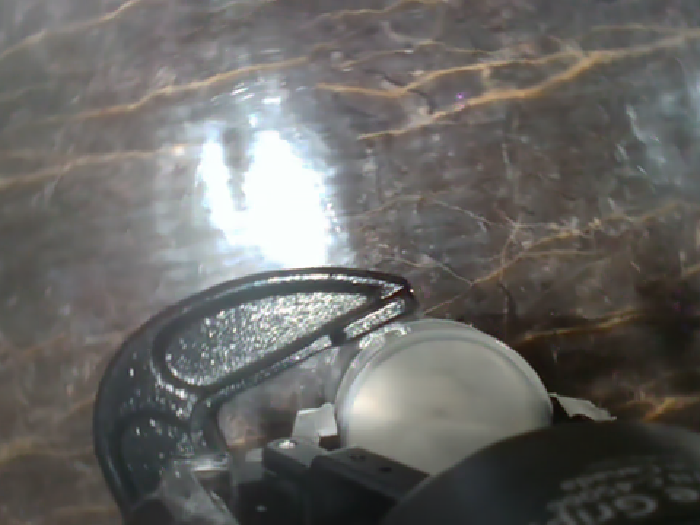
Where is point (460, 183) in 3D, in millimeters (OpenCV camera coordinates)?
(46, -33, 276)

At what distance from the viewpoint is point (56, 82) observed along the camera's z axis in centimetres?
27.0

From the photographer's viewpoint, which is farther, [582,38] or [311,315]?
[582,38]

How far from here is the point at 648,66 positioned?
0.280 metres

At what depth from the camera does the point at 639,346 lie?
27.8cm

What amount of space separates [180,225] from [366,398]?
11.6 cm

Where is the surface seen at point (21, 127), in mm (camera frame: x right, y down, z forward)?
(-136, -56, 269)

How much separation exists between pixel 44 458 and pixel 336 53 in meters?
0.206

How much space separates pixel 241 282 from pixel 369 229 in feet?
0.190

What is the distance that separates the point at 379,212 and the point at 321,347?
0.062 meters

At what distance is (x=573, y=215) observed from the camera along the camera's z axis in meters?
0.278

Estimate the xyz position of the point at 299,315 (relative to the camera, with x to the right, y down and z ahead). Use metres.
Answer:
(-0.020, 0.021, 0.255)

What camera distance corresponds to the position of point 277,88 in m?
0.274

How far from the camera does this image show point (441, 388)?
0.204 meters

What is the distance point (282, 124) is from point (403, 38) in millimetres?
62

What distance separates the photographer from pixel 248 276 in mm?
258

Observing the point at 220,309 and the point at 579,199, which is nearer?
the point at 220,309

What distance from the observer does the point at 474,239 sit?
0.276 m

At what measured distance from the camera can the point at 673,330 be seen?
0.915 ft

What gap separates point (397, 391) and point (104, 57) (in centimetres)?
18.3

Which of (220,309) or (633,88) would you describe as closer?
(220,309)
